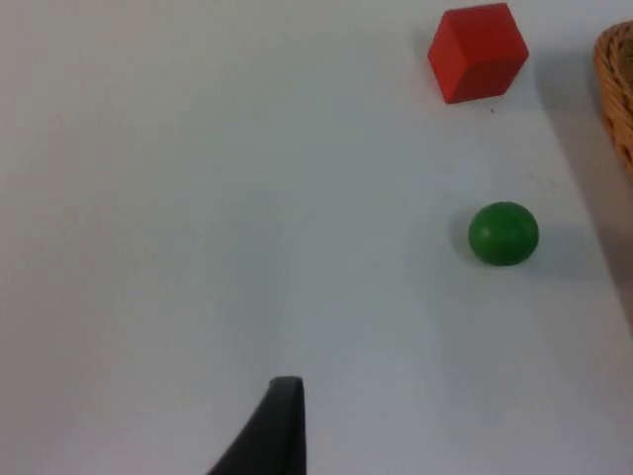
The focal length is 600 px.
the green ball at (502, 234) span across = 0.044 m
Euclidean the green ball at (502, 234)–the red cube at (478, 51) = 0.133 m
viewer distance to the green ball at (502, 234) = 0.385 m
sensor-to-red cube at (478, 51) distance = 0.424 m
